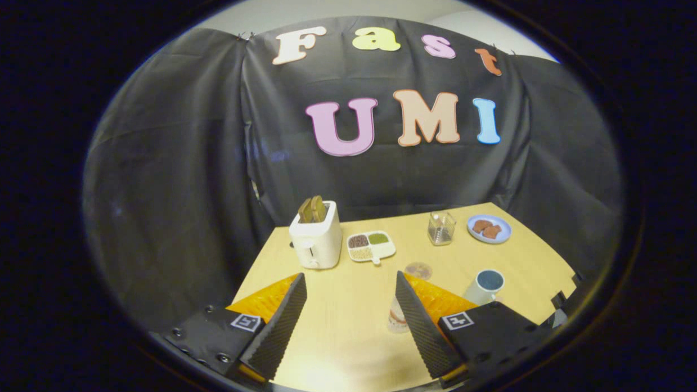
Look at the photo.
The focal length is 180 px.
Ranking the spot at pixel (381, 75) and the bottle near (396, 316) by distance from the camera, which comes out farther? the spot at pixel (381, 75)
From the camera, how far is the toaster near (315, 237)? (in centimeters) 46.0 cm
Compute the depth of the coaster near (418, 270) in camera coordinates. (in centimeters) 45.5 cm
